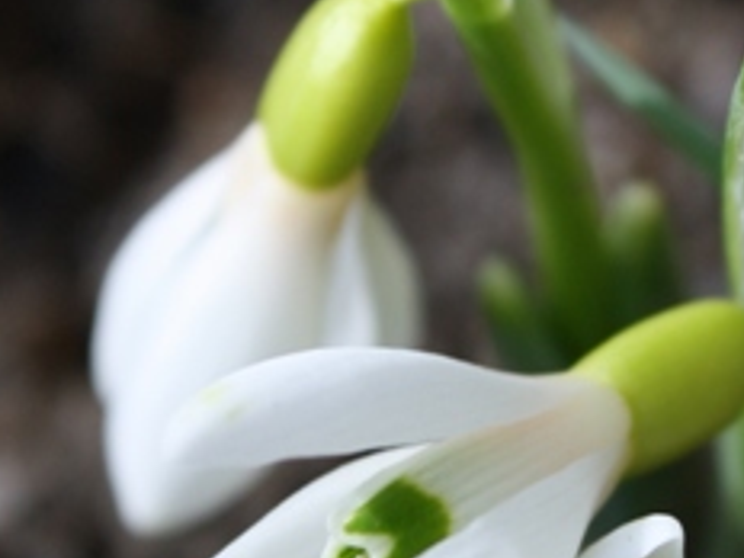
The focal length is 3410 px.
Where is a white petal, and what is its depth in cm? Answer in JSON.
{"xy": [363, 405], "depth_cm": 13.5}
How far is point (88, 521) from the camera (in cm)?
19.6
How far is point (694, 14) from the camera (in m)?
0.21
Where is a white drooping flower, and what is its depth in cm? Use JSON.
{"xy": [421, 501], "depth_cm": 13.8}
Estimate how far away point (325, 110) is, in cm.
14.8
